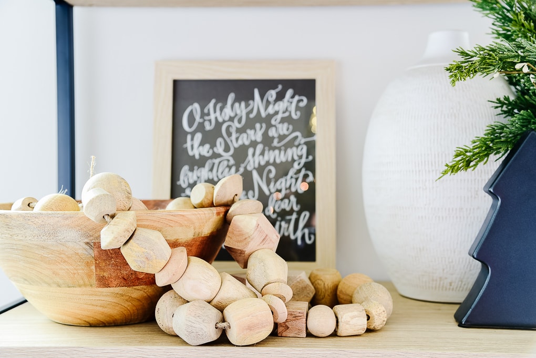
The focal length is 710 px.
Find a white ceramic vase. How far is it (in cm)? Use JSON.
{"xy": [413, 170], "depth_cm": 84.7}
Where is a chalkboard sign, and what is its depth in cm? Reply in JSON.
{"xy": [253, 150], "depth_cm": 101.7}
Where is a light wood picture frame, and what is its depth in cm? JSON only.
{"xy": [260, 76], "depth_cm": 101.6}
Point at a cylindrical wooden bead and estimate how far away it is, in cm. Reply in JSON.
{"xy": [248, 321], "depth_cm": 69.6}
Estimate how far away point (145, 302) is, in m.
0.763
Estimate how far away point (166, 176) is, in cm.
101.7
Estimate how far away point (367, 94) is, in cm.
102.8
